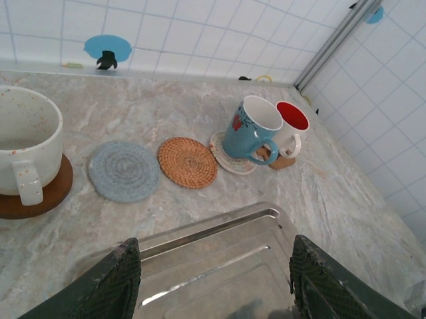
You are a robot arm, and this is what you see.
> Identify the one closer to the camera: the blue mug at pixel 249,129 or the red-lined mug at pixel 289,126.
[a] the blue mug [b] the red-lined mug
[a]
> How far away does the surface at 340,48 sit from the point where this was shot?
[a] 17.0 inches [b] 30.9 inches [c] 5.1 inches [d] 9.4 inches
[b]
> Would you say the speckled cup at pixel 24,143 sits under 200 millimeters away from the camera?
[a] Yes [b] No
[b]
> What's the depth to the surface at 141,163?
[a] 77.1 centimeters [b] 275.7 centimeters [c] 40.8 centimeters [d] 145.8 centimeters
[c]
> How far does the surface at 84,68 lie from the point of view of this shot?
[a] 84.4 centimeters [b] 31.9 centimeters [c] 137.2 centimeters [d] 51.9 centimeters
[d]
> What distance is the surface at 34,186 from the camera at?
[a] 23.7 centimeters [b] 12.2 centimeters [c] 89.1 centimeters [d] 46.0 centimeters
[a]
